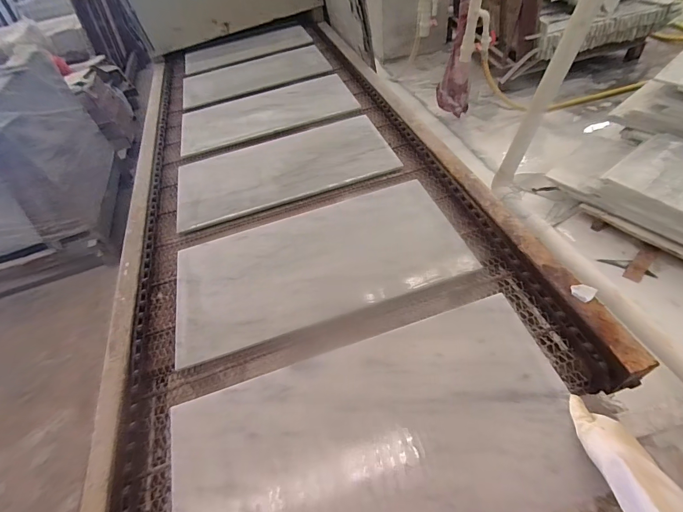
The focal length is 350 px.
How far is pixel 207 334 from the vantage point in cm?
65.3

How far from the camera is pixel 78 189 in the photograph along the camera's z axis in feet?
4.963

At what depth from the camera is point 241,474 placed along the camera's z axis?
1.672 ft

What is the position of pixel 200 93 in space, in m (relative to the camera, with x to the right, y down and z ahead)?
(-0.531, -0.612, 1.306)

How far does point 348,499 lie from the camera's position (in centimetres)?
49.7

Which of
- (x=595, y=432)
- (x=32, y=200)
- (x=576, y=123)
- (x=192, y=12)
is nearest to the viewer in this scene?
(x=595, y=432)

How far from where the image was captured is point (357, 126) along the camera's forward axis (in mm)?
1036

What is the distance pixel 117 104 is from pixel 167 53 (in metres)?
0.792

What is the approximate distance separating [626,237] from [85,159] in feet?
7.977

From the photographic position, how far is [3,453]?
1.290 m

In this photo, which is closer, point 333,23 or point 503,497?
point 503,497

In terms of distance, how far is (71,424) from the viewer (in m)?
1.385

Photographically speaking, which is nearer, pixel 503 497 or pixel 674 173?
pixel 503 497

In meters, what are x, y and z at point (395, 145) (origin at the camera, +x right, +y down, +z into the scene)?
(0.151, -0.307, 0.964)

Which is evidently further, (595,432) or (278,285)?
(278,285)

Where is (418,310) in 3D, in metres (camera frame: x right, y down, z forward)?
(0.151, 0.106, 0.679)

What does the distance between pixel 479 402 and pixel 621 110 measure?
5.782 ft

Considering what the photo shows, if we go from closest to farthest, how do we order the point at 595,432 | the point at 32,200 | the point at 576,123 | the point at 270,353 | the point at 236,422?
the point at 595,432, the point at 236,422, the point at 270,353, the point at 32,200, the point at 576,123

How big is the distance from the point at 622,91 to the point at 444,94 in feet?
3.784

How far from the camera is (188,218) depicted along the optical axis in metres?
0.867

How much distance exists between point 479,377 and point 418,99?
2224 mm

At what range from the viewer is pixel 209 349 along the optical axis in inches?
24.96

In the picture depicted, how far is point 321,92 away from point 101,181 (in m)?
1.272
